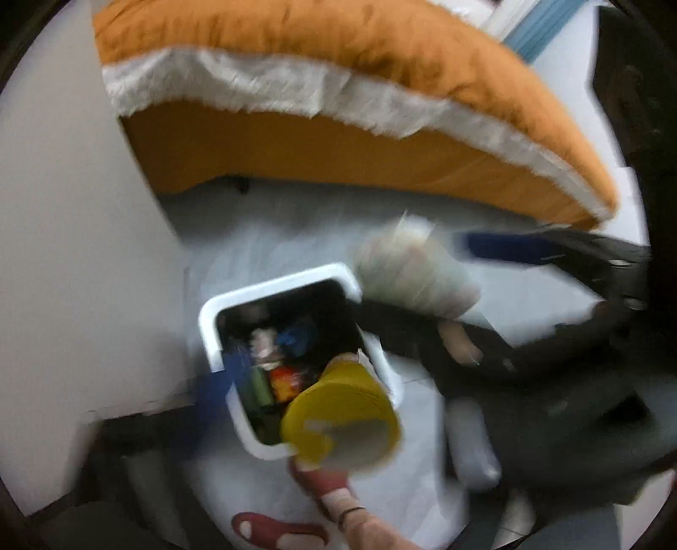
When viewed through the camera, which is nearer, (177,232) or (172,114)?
(172,114)

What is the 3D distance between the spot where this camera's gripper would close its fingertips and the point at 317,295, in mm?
265

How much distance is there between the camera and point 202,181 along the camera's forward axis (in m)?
0.479

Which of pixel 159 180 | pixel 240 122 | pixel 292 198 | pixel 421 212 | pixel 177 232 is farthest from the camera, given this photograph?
pixel 421 212

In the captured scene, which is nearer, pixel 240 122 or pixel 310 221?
pixel 240 122

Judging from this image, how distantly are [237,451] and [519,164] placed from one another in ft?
3.148

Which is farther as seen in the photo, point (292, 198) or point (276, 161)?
point (292, 198)

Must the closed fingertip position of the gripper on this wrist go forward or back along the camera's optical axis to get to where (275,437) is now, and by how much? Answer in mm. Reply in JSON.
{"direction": "forward", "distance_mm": 165}

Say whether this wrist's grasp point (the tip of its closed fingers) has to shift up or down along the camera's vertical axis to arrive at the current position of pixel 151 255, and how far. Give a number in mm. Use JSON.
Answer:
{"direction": "up", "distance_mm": 73}

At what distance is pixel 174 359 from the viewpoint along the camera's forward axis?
0.368 metres

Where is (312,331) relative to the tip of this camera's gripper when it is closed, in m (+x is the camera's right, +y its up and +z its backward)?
(-0.051, -0.063, -0.389)

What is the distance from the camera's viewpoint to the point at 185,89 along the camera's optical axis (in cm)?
22.6

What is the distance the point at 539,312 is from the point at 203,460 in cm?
123.9

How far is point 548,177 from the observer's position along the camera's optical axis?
1.715 ft

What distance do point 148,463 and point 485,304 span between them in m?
0.972

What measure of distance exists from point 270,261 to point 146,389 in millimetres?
429

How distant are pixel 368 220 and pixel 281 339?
42.2cm

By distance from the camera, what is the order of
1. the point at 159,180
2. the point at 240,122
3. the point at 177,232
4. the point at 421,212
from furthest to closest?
the point at 421,212 > the point at 177,232 > the point at 159,180 > the point at 240,122

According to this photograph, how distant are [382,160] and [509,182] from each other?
40.0 centimetres

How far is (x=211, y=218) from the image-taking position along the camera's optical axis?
611mm

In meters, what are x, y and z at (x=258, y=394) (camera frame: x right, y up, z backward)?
(-0.159, -0.224, -0.472)

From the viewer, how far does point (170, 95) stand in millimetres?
227

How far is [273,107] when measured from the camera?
0.958 ft

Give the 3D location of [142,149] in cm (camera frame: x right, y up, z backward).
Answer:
(-33.5, 22.9, -30.9)

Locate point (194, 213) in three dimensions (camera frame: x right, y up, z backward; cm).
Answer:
(-38.0, 18.3, -60.2)

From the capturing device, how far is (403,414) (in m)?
0.587

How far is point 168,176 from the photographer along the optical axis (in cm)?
41.4
